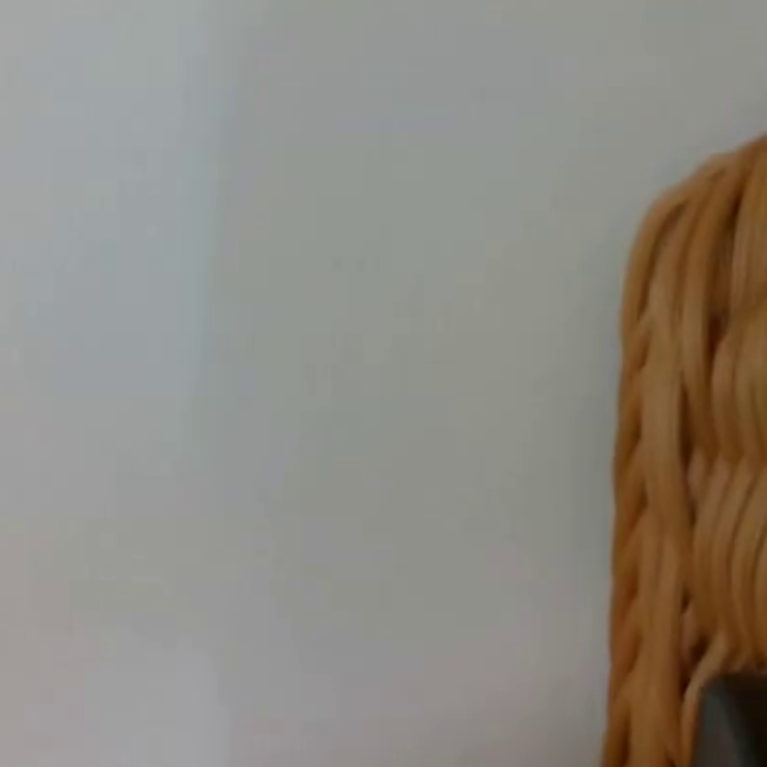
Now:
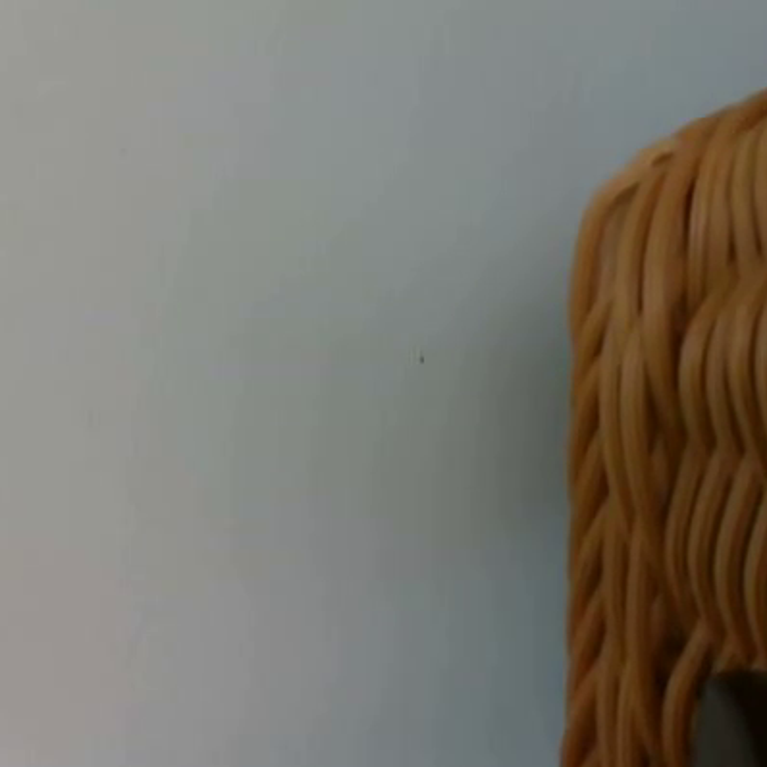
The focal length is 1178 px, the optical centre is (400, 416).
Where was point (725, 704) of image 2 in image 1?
on the gripper
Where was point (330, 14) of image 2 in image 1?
out of view
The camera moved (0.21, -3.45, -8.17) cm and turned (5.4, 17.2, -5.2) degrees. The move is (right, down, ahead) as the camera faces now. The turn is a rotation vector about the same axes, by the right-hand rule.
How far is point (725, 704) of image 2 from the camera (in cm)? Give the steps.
Same point in image 1: it moves with the camera, so can't triangulate
Depth by eye ≈ 10.7 cm
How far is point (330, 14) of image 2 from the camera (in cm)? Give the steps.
Same point in image 1: out of view, so can't triangulate
Depth by eye ≈ 22.4 cm
